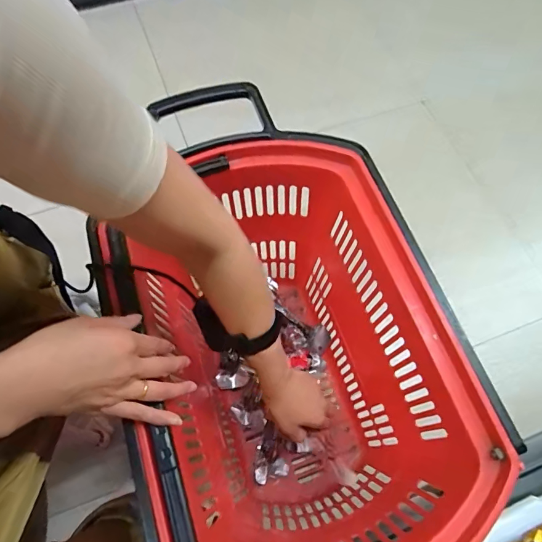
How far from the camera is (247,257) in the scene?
1.203ft

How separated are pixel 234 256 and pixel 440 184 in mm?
949

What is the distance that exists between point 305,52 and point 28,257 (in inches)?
41.45

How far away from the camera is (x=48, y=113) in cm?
20.2

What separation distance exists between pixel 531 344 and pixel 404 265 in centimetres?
49.3

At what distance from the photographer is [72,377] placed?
0.29 metres

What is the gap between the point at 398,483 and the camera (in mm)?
457

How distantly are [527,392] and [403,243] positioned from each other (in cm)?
55.3

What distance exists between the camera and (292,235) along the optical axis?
24.45 inches

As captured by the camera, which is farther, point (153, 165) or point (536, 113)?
point (536, 113)

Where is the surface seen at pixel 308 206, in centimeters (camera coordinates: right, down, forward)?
(5.3, -9.0, 55.9)

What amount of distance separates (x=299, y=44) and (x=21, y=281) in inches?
42.29

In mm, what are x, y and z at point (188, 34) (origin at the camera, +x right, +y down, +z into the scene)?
(-248, -713, 1233)

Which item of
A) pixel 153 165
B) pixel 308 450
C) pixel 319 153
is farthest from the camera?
pixel 308 450

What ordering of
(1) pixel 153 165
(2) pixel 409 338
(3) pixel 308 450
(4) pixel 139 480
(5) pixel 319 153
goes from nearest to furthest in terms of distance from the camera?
(1) pixel 153 165 < (4) pixel 139 480 < (2) pixel 409 338 < (5) pixel 319 153 < (3) pixel 308 450

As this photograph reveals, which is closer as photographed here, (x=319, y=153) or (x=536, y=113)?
(x=319, y=153)

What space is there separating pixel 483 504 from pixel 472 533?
0.03 metres

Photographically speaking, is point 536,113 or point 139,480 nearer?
point 139,480

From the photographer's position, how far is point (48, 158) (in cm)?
22.0

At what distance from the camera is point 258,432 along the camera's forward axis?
2.126ft

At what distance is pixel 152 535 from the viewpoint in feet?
1.05

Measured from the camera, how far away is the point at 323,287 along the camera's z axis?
2.075ft

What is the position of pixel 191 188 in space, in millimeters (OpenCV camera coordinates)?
(-64, -66, 320)
